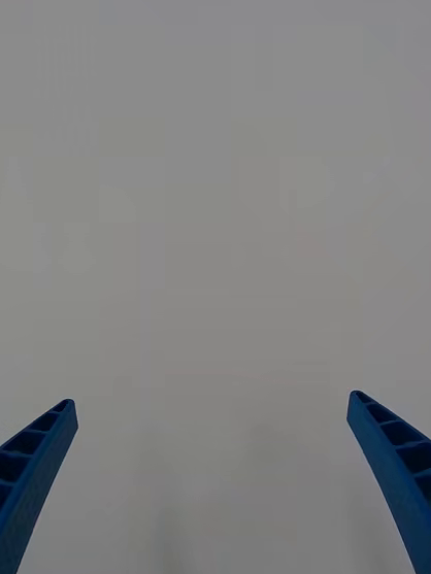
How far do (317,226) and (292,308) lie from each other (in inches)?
2.21

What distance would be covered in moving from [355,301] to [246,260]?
0.069m

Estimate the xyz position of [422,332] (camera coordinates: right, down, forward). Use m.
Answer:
(0.122, 0.027, 0.238)

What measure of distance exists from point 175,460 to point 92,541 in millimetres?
59

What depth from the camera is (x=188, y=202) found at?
25.7 centimetres

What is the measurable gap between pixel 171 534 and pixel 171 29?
328mm

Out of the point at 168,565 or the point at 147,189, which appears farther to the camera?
the point at 147,189

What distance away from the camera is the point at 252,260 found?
0.811 ft

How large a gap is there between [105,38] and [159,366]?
0.237m

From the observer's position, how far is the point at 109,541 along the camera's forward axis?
0.683ft

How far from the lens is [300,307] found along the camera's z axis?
0.240 metres

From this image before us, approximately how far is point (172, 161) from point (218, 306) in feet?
0.334

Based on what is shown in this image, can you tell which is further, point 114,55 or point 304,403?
point 114,55

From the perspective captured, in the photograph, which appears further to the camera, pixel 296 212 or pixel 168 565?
pixel 296 212

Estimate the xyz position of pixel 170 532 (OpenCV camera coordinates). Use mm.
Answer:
(-24, 129, 210)

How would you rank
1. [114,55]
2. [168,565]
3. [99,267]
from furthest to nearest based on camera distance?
[114,55]
[99,267]
[168,565]

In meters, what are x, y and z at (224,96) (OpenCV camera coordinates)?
(0.006, -0.132, 0.279)

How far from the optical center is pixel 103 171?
262mm

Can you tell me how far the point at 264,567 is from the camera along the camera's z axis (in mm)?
207

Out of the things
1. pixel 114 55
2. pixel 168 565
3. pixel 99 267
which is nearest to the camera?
pixel 168 565

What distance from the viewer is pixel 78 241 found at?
0.815ft

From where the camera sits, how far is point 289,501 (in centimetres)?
21.4

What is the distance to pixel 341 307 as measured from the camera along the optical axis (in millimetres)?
240
